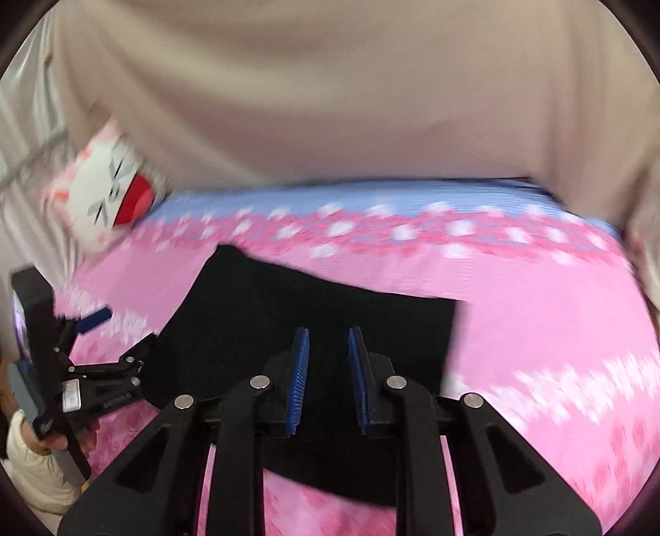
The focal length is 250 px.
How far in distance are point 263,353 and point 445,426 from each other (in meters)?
0.20

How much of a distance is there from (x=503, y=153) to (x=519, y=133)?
4.9 centimetres

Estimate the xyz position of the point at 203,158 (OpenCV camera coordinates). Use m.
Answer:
(-0.289, -0.247, 0.488)

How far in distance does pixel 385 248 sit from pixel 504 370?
0.739 feet

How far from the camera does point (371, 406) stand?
0.228 ft

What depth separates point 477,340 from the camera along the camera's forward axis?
0.724 feet

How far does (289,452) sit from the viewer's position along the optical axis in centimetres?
16.9

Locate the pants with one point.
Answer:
(330, 305)

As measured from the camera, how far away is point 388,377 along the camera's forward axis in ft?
0.26

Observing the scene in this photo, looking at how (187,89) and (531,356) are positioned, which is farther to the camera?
(187,89)

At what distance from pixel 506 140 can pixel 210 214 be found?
613 mm

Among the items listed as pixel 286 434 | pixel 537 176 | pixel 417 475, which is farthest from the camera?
pixel 537 176

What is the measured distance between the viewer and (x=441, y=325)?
238mm

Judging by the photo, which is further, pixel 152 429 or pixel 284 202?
pixel 284 202

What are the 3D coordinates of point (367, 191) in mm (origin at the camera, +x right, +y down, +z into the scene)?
(71, -141, 455)

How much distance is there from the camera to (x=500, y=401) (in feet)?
0.55

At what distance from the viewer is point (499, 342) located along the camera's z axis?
0.692 ft

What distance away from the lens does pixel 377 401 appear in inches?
2.81
